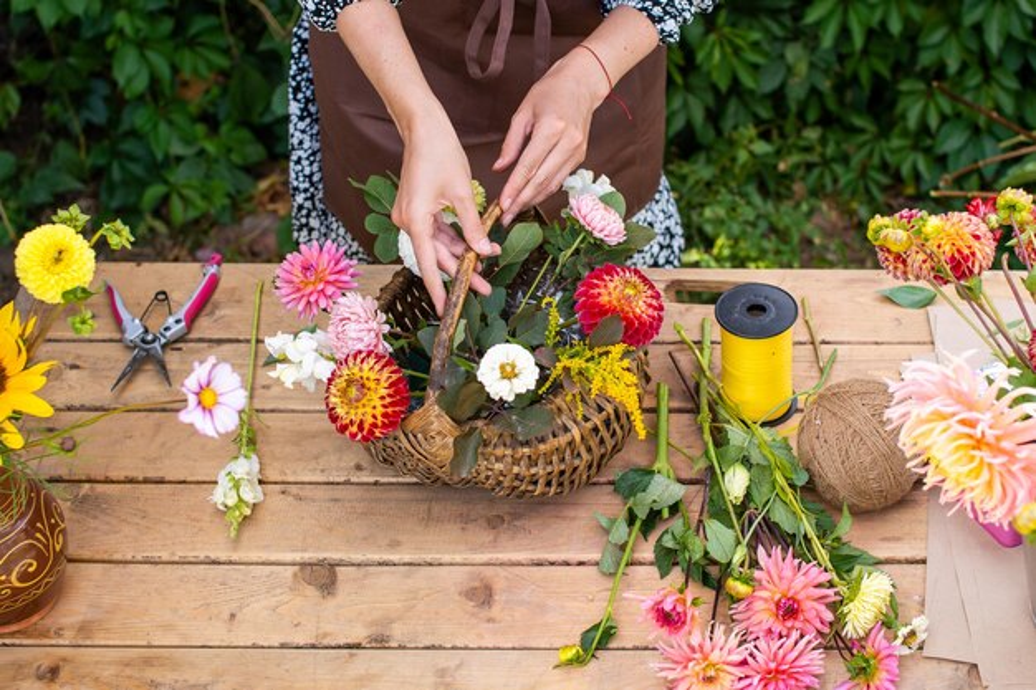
far object the pruning shears vs the wicker basket at (497, 445): The pruning shears.
estimated depth of the ball of twine: 1.9m.
the yellow ribbon spool camera range: 2.0m.
depth of the floral arrangement in basket at (482, 343): 2.0m.
depth reading for point (598, 402): 1.9m.
real distance the pruning shears at (167, 328) to the ball of twine at (854, 447): 0.9m.
